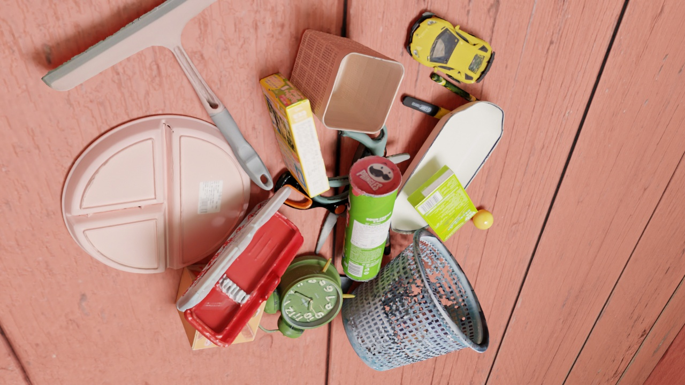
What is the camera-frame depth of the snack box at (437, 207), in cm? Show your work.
Edges: (426, 180), (464, 224)
True size across the line of sight ≈ 9.9 cm
Size in the image = √((464 − 426)² + (224 − 180)²) = 58 px
Focal length ≈ 490 px
Distance = focal length × true size ÷ size in the image = 490 × 9.9 ÷ 58 = 83.6 cm
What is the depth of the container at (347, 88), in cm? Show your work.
Edges: (292, 67), (392, 103)
True size across the line of sight ≈ 12.8 cm
Size in the image = √((392 − 292)² + (103 − 67)²) = 106 px
Distance = focal length × true size ÷ size in the image = 490 × 12.8 ÷ 106 = 59.2 cm
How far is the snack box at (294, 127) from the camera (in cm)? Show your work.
Edges: (278, 72), (314, 196)
True size across the line of sight ≈ 16.3 cm
Size in the image = √((314 − 278)² + (196 − 72)²) = 129 px
Distance = focal length × true size ÷ size in the image = 490 × 16.3 ÷ 129 = 61.9 cm
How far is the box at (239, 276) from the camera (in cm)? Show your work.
Edges: (294, 189), (187, 320)
True size across the line of sight ≈ 21.9 cm
Size in the image = √((294 − 187)² + (320 − 189)²) = 169 px
Distance = focal length × true size ÷ size in the image = 490 × 21.9 ÷ 169 = 63.5 cm
